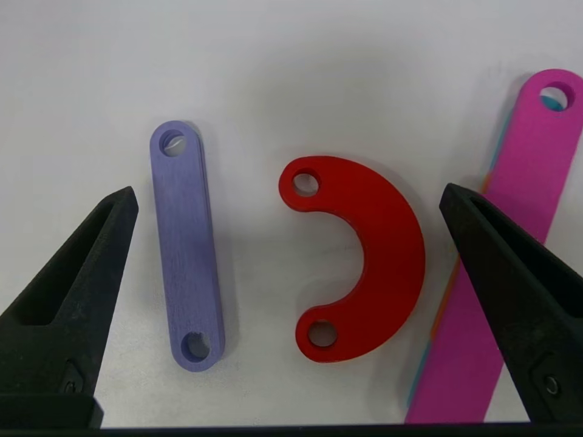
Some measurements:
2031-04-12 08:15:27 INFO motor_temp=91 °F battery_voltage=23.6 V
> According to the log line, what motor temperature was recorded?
The recorded motor temperature was 91 °F.
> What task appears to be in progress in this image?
A gripper appears to be positioned over flat, coloured parts, possibly in order to pick one up.
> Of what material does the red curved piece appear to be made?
Apparently rigid plastic
> Range to pixel (210, 415)? Tell me briefly.
Pixel (210, 415) sits about 13.5 centimetres away.
> Please report the distance between the lens and pixel (67, 113). Tell me briefly.
I'd say 15.3 centimetres.
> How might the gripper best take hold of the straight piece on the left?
Grasp it across its narrow width.
> Work out how far the short purple bar at (187, 255) is from the camera's viewpoint. Tell me briefly.
It's roughly 13.5 centimetres from the lens.
